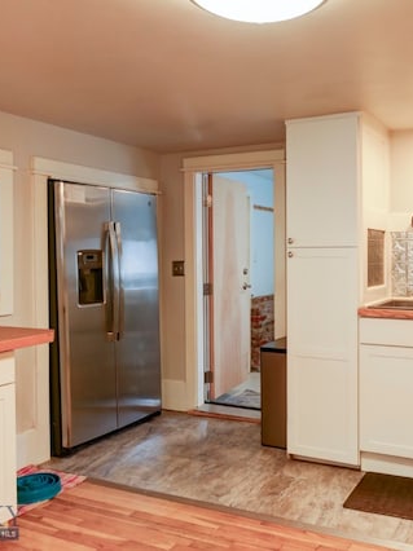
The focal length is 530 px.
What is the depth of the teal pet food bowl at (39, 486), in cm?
266.6
